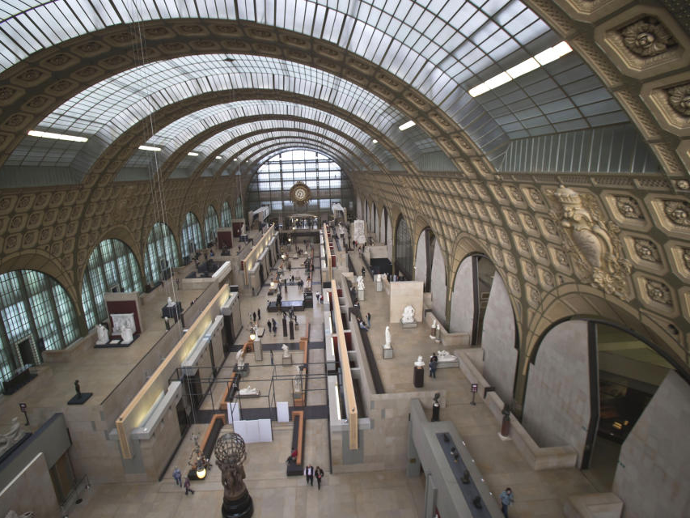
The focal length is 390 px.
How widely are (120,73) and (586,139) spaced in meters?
19.0

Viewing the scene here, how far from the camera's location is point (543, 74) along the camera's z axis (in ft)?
30.9

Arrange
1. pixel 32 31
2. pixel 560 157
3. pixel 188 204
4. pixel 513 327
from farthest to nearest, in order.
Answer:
pixel 188 204 → pixel 513 327 → pixel 32 31 → pixel 560 157

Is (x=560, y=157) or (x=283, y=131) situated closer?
(x=560, y=157)

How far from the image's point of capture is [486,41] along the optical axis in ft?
33.5

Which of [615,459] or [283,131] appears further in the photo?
[283,131]

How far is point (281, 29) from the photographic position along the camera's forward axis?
46.3 feet

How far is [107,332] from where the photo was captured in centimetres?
2240

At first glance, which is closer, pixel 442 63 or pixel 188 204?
pixel 442 63

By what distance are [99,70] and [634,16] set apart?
1812cm

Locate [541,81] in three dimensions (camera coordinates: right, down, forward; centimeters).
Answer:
(475, -430, 965)

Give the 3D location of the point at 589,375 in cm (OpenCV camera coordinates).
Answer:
(762, 363, 1251)

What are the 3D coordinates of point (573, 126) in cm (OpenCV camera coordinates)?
(574, -332, 1004)

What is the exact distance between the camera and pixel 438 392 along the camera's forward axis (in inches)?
581

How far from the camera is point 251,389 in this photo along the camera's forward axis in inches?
854

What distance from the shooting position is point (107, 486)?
15.8 m

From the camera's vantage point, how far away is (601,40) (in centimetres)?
669

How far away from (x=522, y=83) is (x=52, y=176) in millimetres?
22970

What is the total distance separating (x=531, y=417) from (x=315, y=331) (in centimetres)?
1845

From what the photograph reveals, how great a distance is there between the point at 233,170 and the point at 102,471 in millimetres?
46407

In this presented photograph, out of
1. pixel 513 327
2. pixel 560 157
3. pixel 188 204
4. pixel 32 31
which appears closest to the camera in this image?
pixel 560 157

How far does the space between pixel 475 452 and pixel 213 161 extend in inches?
1700

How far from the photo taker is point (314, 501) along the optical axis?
14.7 metres
